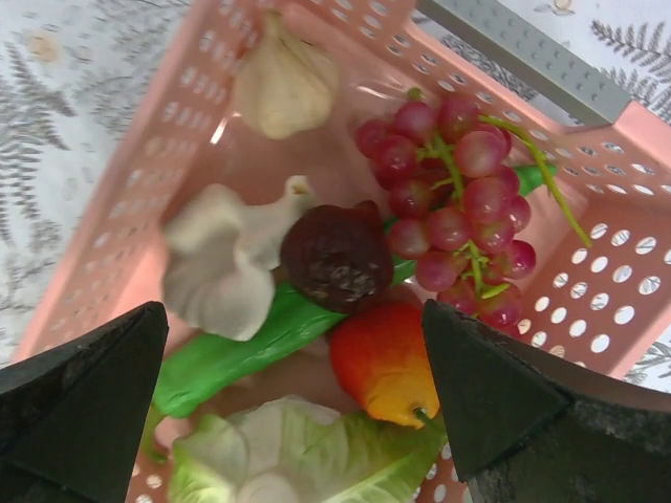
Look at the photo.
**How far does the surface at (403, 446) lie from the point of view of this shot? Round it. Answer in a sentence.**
It's about 9 inches away.

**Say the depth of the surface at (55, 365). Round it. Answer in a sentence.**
The surface at (55, 365) sits about 3 inches away.

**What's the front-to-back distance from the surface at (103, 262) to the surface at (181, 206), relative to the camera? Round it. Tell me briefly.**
2 inches behind.

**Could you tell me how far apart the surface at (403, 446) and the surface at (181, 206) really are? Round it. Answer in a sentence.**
I'd say 7 inches.

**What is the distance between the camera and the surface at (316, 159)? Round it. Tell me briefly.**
10 inches, roughly.

